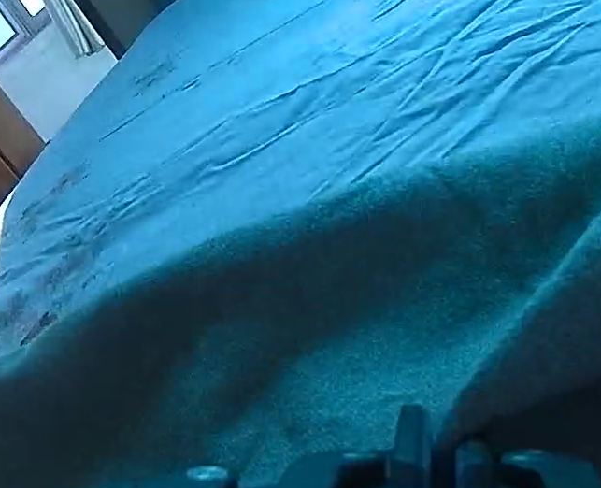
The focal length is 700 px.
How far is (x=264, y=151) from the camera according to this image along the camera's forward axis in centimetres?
46.6

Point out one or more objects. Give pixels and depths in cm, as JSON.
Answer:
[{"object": "bed", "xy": [412, 28], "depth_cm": 46.9}]

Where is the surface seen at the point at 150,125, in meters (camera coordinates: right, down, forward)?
(-0.166, -0.126, 0.738)

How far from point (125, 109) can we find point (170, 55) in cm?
15.8

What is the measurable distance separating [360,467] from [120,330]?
16.1cm

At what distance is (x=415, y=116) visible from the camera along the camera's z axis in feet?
1.21

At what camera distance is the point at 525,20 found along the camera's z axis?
1.239 feet

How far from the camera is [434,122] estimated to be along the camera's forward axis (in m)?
0.35

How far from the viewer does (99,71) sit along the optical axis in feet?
12.18

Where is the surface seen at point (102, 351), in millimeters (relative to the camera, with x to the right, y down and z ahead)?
(-73, 38, 244)

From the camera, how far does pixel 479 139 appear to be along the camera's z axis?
0.31 metres

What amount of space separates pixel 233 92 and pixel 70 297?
235 mm

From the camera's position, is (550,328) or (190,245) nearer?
(550,328)

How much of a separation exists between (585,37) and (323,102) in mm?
188

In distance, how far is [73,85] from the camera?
150.61 inches

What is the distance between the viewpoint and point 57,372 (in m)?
0.25

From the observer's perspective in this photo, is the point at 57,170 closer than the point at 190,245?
No
